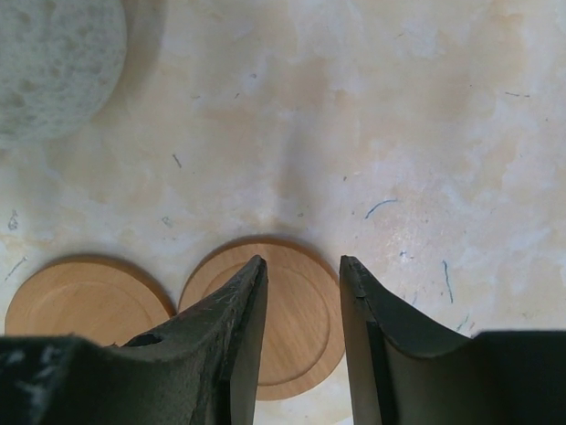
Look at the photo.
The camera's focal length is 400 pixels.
Q: From the camera's perspective, should a hand pushing the mug sideways toward the gripper start on its left or right side?
A. left
B. right
A: A.
Q: From the camera's view, if the gripper moved a little leftward, would the space between it and the mug get larger or smaller?
A. larger
B. smaller
A: B.
